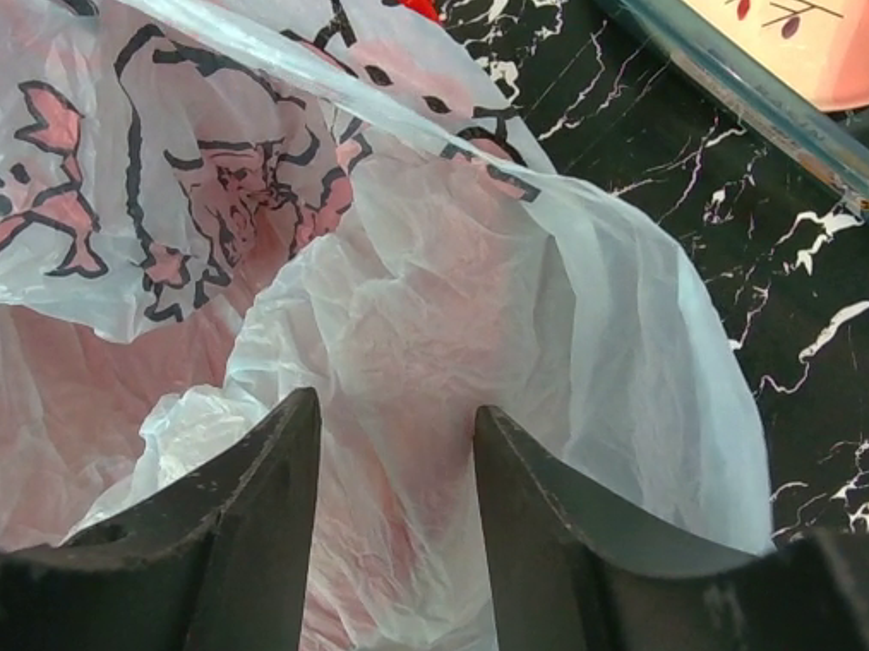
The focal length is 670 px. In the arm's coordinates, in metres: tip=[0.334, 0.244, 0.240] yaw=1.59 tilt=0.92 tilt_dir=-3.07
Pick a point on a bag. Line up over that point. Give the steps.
Bag: pixel (129, 124)
Spot straight below the gripper: (389, 416)
Offset right in the image ~ -0.080 m
Offset up in the image ~ 0.083 m
Image right, in the arm's axes = (cos(yaw), sin(yaw)) = (cos(1.59), sin(1.59)) = (-0.019, 1.000)
Image up, in the arm's axes = (-sin(yaw), cos(yaw)) = (-1.000, -0.019)
Move = offset right * image right + offset up * image up = -0.080 * (-0.019, 1.000) + 0.083 * (-1.000, -0.019) = (-0.081, -0.082) m
New position = tip + move = (0.334, 0.244) + (-0.081, -0.082) = (0.253, 0.162) m
Length of the move = sqrt((-0.081)**2 + (-0.082)**2) = 0.115 m
Lined up before moving (within 0.02 m)? 0.115 >= 0.02, so no
